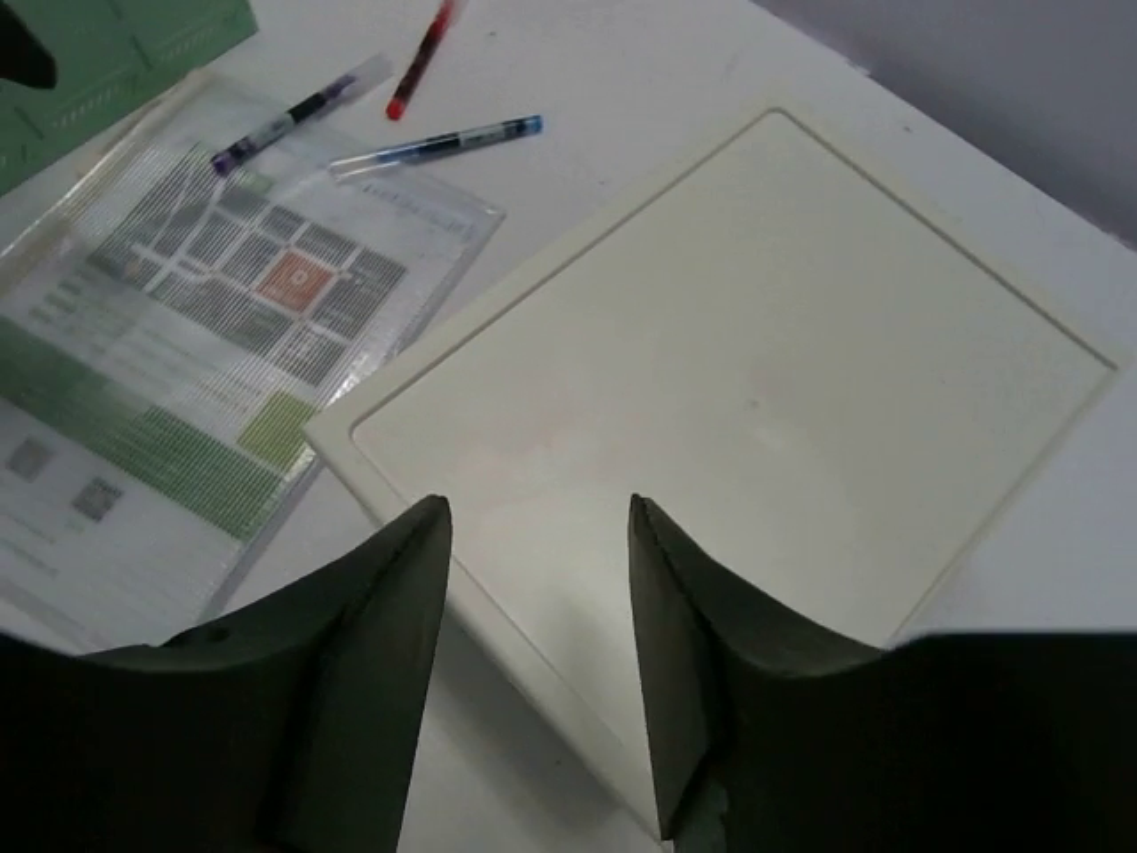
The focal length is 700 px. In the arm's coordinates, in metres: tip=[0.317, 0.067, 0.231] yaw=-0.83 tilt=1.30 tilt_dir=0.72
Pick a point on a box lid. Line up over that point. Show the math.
Box lid: pixel (763, 338)
Going straight down, the gripper lands at: (529, 573)
Offset right in the picture ≈ 0.076 m
Offset up in the picture ≈ 0.081 m
Picture right, in the arm's axes = (cos(yaw), sin(yaw)) = (cos(-0.83), sin(-0.83)) = (0.675, -0.738)
Picture up, in the arm's axes = (-sin(yaw), cos(yaw)) = (0.738, 0.675)
Move = offset right × picture right + offset up × picture up = 0.076 × (0.675, -0.738) + 0.081 × (0.738, 0.675) = (0.111, -0.001) m
New position = tip + move = (0.317, 0.067) + (0.111, -0.001) = (0.428, 0.066) m
Length of the move = √(0.111² + (-0.001)²) = 0.111 m
Lined up before moving (within 0.02 m)? 0.111 ≥ 0.02, so no
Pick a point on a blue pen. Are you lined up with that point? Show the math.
Blue pen: pixel (436, 143)
Going straight down, the gripper lands at: (529, 573)
Offset right in the picture ≈ -0.066 m
Offset up in the picture ≈ 0.310 m
Picture right, in the arm's axes = (cos(yaw), sin(yaw)) = (cos(-0.83), sin(-0.83)) = (0.675, -0.738)
Picture up, in the arm's axes = (-sin(yaw), cos(yaw)) = (0.738, 0.675)
Move = offset right × picture right + offset up × picture up = -0.066 × (0.675, -0.738) + 0.310 × (0.738, 0.675) = (0.184, 0.258) m
New position = tip + move = (0.317, 0.067) + (0.184, 0.258) = (0.501, 0.325) m
Length of the move = √(0.184² + 0.258²) = 0.317 m
Lined up (within 0.02 m)? 0.317 ≥ 0.02, so no
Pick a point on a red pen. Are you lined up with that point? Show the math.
Red pen: pixel (420, 63)
Going straight down, the gripper lands at: (529, 573)
Offset right in the picture ≈ -0.084 m
Offset up in the picture ≈ 0.383 m
Picture right, in the arm's axes = (cos(yaw), sin(yaw)) = (cos(-0.83), sin(-0.83)) = (0.675, -0.738)
Picture up, in the arm's axes = (-sin(yaw), cos(yaw)) = (0.738, 0.675)
Move = offset right × picture right + offset up × picture up = -0.084 × (0.675, -0.738) + 0.383 × (0.738, 0.675) = (0.226, 0.321) m
New position = tip + move = (0.317, 0.067) + (0.226, 0.321) = (0.543, 0.388) m
Length of the move = √(0.226² + 0.321²) = 0.393 m
Lined up (within 0.02 m)? 0.393 ≥ 0.02, so no
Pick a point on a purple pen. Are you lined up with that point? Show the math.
Purple pen: pixel (299, 111)
Going straight down, the gripper lands at: (529, 573)
Offset right in the picture ≈ -0.157 m
Offset up in the picture ≈ 0.329 m
Picture right, in the arm's axes = (cos(yaw), sin(yaw)) = (cos(-0.83), sin(-0.83)) = (0.675, -0.738)
Picture up, in the arm's axes = (-sin(yaw), cos(yaw)) = (0.738, 0.675)
Move = offset right × picture right + offset up × picture up = -0.157 × (0.675, -0.738) + 0.329 × (0.738, 0.675) = (0.137, 0.338) m
New position = tip + move = (0.317, 0.067) + (0.137, 0.338) = (0.454, 0.405) m
Length of the move = √(0.137² + 0.338²) = 0.365 m
Lined up (within 0.02 m)? 0.365 ≥ 0.02, so no
